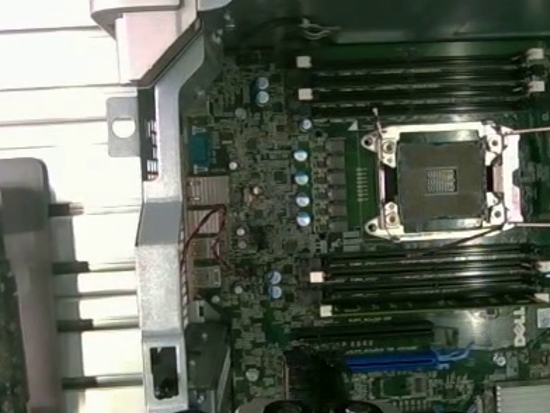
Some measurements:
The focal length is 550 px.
Could you estimate how far the spot at pixel [505, 100] is from the camera, in centimeters? Just the number.

35.4

I need to know: is the spot at pixel [278, 151] over 83 centimeters from the camera?

No

Estimate the true distance between the spot at pixel [65, 110] and the spot at pixel [466, 271]. (in centimeters) Just the number.

28.9

Give me the direct distance from the spot at pixel [505, 100] to the spot at pixel [497, 298]. (in centimeters) Just the number.

12.9

depth of the spot at pixel [65, 110]
(in centimeters) Just the number.

37.6

Straight-line distance, the spot at pixel [278, 151] to the spot at pixel [47, 406], in centimeters? Just the number.

23.3

